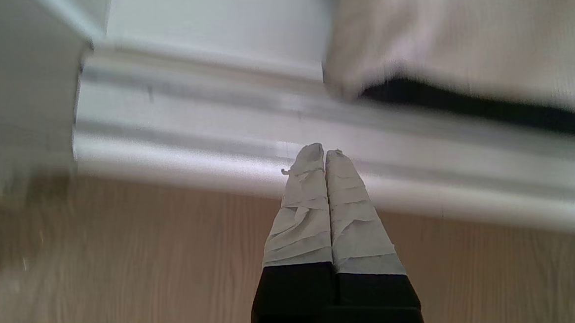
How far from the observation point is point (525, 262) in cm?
39.0

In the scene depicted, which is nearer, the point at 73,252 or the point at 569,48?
the point at 569,48

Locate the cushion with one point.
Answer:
(468, 37)

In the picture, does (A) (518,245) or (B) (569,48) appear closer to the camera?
(B) (569,48)

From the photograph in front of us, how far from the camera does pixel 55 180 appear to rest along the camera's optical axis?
0.322 meters

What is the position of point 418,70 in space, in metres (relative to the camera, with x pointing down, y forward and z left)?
(-0.060, 0.214, -0.086)

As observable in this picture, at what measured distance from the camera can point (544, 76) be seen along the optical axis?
0.207m

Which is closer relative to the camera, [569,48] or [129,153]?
[569,48]

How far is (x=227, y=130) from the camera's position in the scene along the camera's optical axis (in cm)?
28.5

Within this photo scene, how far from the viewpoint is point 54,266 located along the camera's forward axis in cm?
32.1

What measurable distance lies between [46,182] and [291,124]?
252 mm

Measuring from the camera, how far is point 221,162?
0.287 m

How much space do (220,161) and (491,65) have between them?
0.215 m

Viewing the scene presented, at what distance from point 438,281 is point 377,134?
0.665 feet

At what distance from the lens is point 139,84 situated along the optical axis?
0.256 metres

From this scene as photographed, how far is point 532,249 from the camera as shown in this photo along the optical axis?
1.286 feet

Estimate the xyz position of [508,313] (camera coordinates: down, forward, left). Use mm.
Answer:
(184, 383, -268)

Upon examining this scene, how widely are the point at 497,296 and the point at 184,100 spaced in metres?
0.416
